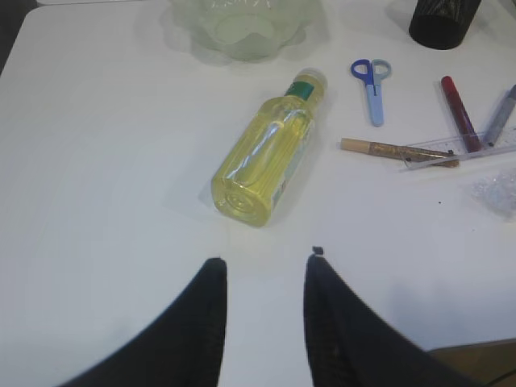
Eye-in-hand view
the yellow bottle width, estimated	6 centimetres.
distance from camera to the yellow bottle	38 centimetres.
